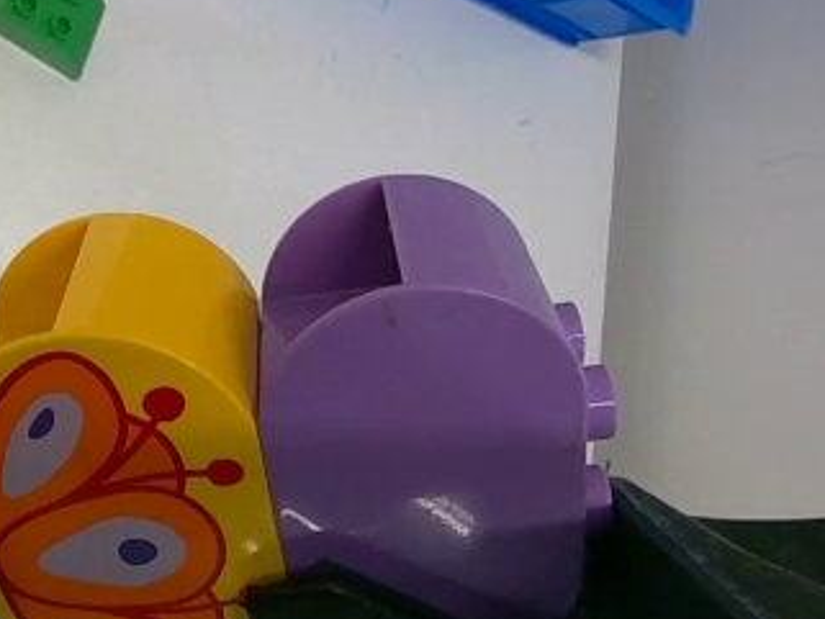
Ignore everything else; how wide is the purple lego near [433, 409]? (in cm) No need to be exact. ~4 cm
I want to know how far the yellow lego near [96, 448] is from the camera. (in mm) ~116 mm
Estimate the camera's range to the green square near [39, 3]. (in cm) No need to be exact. ~39 cm
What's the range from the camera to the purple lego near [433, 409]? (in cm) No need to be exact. ~11 cm
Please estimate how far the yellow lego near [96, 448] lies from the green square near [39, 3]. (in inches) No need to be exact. ~13 in
